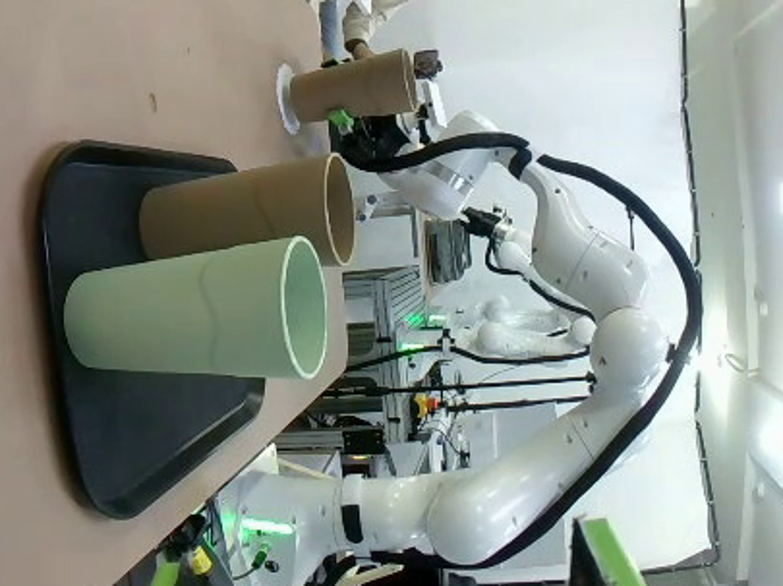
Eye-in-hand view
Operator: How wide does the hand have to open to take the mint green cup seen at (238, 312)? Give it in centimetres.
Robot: 7.1 cm.
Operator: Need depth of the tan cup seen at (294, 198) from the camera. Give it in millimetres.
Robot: 494 mm.
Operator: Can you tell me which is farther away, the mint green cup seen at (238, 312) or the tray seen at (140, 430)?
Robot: The tray.
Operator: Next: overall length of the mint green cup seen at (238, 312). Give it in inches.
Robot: 6.9 in.
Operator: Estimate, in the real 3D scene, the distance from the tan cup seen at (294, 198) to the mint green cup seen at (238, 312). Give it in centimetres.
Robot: 13.4 cm.
